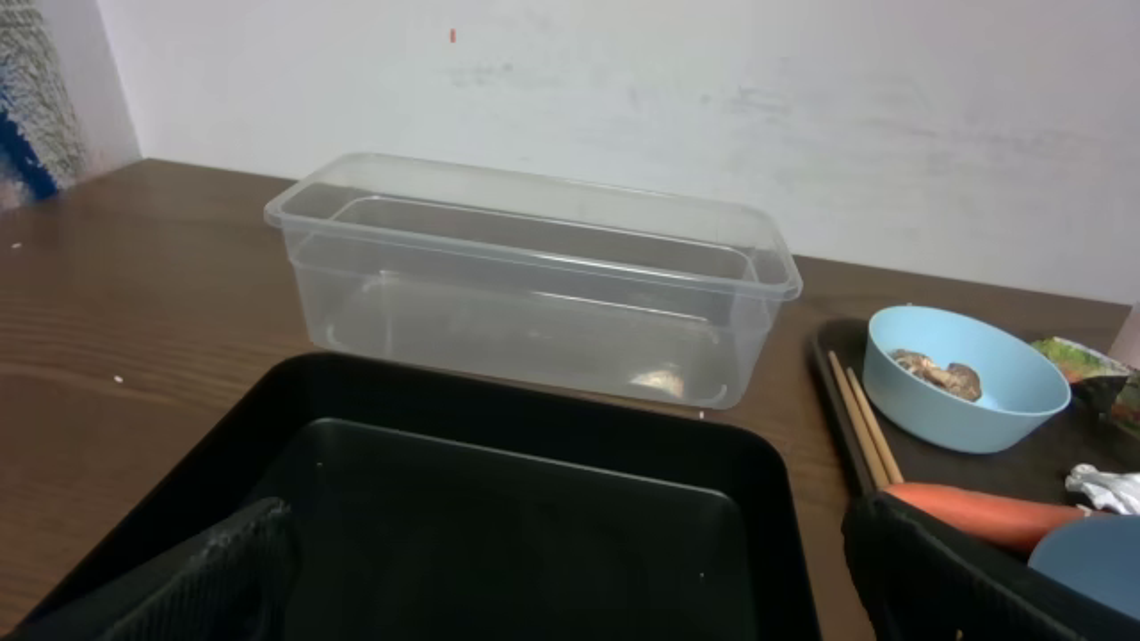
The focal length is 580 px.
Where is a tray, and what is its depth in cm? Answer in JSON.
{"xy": [517, 513], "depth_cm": 29.0}
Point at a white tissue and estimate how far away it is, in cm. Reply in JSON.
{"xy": [1110, 490], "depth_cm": 32.3}
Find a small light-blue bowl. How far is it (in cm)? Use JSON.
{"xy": [975, 428], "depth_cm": 34.3}
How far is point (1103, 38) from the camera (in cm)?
47.6
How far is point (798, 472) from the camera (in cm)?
33.8
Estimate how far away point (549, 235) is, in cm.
44.6
